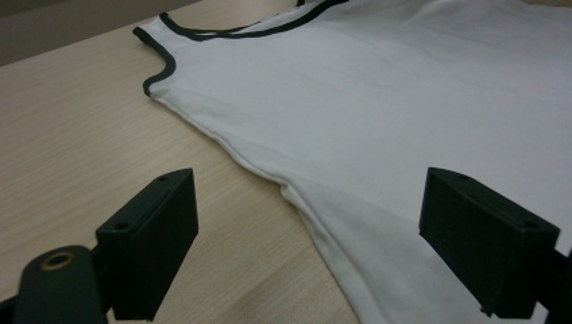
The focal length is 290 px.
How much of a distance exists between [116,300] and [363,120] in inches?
6.36

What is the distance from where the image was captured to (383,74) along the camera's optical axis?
0.226 meters

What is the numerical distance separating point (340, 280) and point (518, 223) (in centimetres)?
7.2

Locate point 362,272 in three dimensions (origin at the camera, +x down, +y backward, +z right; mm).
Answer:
(45, -119, 32)

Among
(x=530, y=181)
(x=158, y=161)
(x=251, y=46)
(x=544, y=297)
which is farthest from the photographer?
(x=251, y=46)

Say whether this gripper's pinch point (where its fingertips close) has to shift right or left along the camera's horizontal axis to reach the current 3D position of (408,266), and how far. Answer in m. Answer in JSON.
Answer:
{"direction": "right", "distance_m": 0.040}

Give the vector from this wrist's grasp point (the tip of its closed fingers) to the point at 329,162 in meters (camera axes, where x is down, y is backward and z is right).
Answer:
(-0.006, -0.053, 0.015)

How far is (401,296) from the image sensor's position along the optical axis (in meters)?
0.111

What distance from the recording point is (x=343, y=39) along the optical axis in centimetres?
28.2

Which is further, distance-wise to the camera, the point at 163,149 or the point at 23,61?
the point at 23,61

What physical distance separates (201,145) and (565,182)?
20.2 centimetres

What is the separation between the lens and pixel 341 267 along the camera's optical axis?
0.401 ft

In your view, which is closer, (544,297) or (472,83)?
(544,297)

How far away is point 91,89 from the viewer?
28.2cm

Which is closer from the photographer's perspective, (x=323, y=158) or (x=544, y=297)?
(x=544, y=297)

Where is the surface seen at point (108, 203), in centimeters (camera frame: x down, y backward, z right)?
(2.4, -16.8, -10.2)

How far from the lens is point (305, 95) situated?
0.714ft

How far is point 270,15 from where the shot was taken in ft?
1.199

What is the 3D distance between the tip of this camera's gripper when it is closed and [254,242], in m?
0.047

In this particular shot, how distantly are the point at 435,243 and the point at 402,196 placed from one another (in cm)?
5.7

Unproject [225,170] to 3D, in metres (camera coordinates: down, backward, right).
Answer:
(0.006, -0.175, -0.035)

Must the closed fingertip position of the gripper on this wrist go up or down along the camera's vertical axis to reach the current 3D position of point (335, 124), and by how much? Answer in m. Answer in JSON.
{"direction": "up", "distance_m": 0.030}

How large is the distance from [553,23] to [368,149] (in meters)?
0.233

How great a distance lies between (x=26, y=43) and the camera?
1.503 feet

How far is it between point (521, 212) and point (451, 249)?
0.022 metres

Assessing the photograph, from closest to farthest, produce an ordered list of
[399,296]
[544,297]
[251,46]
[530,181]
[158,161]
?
[544,297] < [399,296] < [530,181] < [158,161] < [251,46]

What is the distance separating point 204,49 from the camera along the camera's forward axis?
1.028ft
